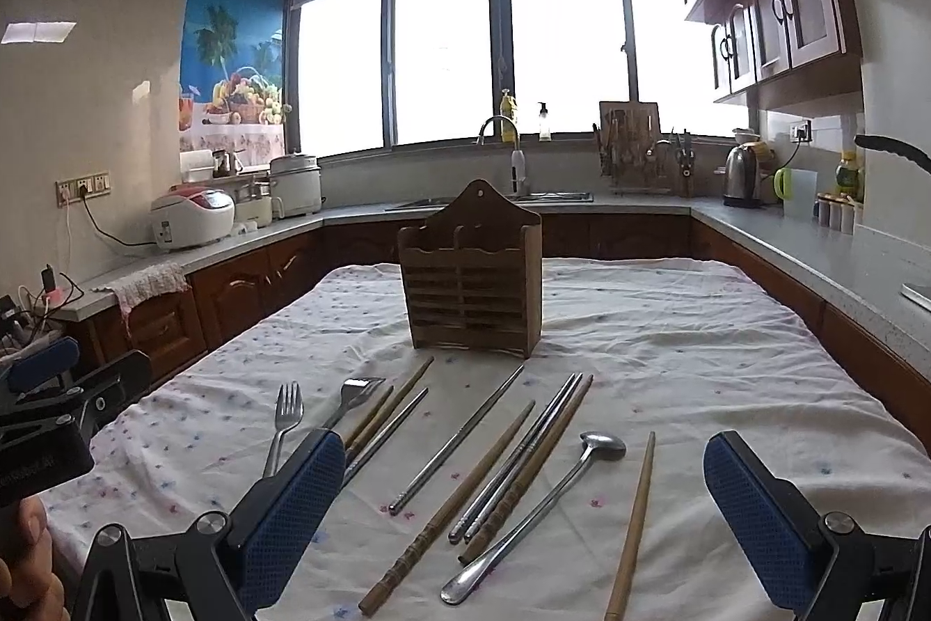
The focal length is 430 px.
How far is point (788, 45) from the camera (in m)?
0.91
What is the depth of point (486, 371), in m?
0.43
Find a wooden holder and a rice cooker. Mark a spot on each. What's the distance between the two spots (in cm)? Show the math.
Wooden holder: at (473, 261), depth ≈ 44.2 cm
Rice cooker: at (187, 217), depth ≈ 113.2 cm
Offset across the image ≈ 114.5 cm
Depth offset = 113.2 − 44.2 = 69.0 cm
Total distance = √(offset across the image² + depth offset²) = √(114.5² + 69.0²) = 133.7 cm
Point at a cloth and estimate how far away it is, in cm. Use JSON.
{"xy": [689, 352], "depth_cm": 44.1}
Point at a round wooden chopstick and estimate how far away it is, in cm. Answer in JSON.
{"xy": [454, 503], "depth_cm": 25.3}
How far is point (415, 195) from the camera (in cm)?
214.6
